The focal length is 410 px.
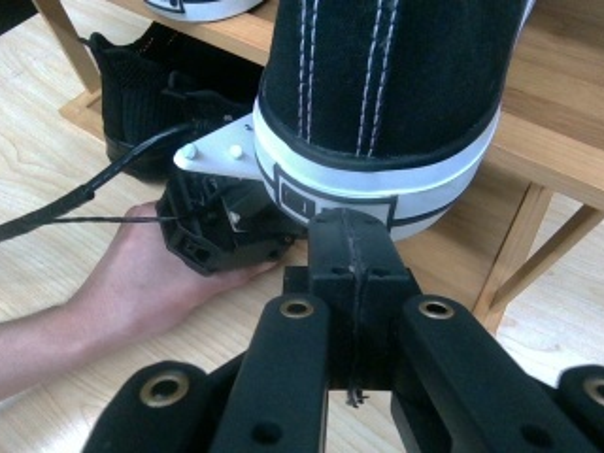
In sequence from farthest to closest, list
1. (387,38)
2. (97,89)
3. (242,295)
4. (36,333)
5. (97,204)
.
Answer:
1. (97,89)
2. (97,204)
3. (242,295)
4. (36,333)
5. (387,38)

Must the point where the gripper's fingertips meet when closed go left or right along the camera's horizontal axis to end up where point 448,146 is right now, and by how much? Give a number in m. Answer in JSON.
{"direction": "right", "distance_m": 0.036}

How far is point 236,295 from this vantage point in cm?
32.7

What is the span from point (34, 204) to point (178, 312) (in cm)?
21.1

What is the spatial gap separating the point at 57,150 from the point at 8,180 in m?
0.053

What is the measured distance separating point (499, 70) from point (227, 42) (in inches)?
5.14

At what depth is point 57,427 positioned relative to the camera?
11.02 inches

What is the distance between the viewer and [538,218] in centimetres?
35.1

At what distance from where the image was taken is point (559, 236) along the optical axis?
0.754 feet

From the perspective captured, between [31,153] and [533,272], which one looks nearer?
[533,272]

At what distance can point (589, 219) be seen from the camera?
0.200 m

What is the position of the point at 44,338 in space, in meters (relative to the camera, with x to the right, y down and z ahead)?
(-0.151, 0.066, 0.239)

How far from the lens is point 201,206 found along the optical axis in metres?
0.241

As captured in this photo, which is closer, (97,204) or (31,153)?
(97,204)

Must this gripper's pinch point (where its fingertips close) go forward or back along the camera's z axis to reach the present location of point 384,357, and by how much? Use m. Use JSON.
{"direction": "back", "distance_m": 0.029}

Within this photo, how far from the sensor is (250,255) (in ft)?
0.873

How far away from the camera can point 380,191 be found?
12.7cm

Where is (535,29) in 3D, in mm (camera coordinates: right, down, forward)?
(115, -97, 201)

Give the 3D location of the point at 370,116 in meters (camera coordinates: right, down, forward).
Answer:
(0.020, -0.032, 0.118)

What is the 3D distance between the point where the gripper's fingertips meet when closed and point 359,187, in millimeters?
24

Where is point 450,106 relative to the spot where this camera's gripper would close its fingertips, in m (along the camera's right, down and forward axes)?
(0.033, -0.041, 0.004)

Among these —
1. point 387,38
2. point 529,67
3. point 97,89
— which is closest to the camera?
point 387,38

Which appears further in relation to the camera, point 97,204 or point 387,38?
point 97,204

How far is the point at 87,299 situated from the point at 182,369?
0.228 meters

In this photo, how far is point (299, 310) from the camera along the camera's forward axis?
7.6cm

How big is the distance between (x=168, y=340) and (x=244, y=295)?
0.215 ft

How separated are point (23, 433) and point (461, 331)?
327 mm
